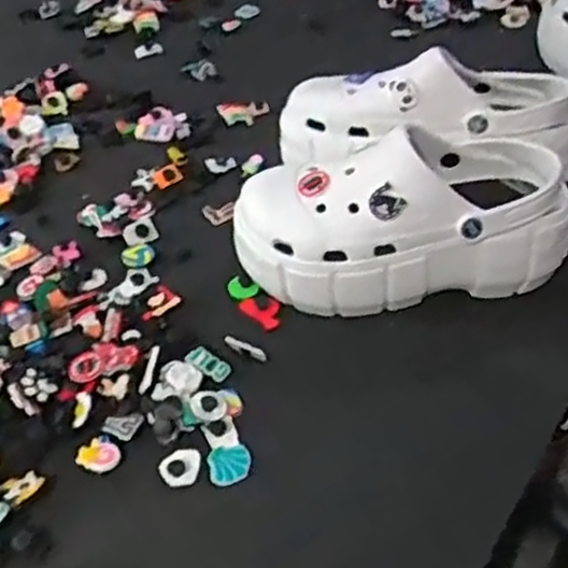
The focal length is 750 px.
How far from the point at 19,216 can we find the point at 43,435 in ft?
0.806

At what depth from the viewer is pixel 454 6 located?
96.0 centimetres

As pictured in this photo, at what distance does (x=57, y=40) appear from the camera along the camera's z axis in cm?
90.1

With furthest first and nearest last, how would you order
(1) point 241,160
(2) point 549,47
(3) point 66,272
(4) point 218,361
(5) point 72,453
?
(2) point 549,47
(1) point 241,160
(3) point 66,272
(4) point 218,361
(5) point 72,453

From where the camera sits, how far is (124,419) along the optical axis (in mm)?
496

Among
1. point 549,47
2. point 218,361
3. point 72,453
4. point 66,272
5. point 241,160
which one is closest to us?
point 72,453

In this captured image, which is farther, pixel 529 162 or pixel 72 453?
pixel 529 162

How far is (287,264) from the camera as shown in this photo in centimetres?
54.3

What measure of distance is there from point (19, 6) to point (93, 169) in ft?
1.244

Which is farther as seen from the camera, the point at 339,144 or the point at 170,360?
the point at 339,144

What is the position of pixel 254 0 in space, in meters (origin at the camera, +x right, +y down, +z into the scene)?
(-0.037, -0.362, 0.977)

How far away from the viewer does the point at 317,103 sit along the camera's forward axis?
0.640m

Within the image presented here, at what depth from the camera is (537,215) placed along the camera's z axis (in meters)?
0.535

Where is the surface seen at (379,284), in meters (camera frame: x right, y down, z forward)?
(0.070, 0.001, 0.543)

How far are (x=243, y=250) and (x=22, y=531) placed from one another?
0.804ft

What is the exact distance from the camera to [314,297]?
1.806 ft

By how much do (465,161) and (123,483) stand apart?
1.132 feet

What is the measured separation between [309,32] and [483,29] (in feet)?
0.713

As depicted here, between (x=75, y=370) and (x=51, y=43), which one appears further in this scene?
(x=51, y=43)

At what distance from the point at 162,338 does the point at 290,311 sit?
0.322ft

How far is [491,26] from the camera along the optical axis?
36.66 inches

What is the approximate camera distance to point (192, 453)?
18.87 inches

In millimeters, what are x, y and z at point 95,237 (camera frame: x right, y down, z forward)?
(-157, -39, 638)
